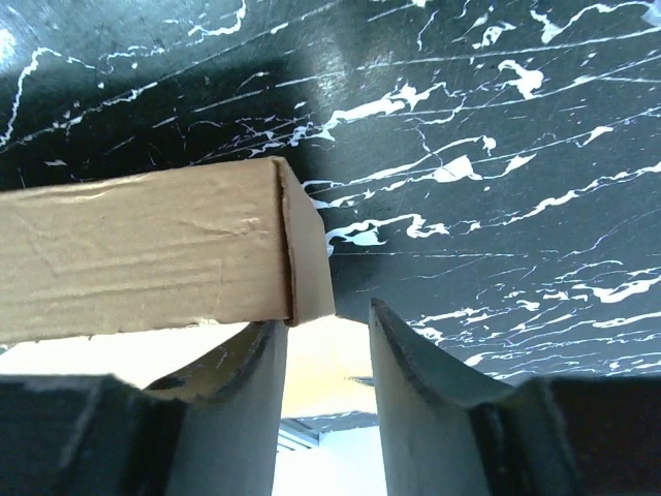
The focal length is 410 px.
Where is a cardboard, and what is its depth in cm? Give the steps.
Pixel: (219, 242)
Opposite edges: (158, 172), (167, 327)
Apparent size = √((167 - 158)² + (327 - 172)²) = 155 px
Physical size ≈ 4.1 cm
Distance from the camera = focal length × physical size / apparent size = 410 × 4.1 / 155 = 10.8 cm
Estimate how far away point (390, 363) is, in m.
0.096
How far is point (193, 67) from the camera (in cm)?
14.6
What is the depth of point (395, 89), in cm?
15.6
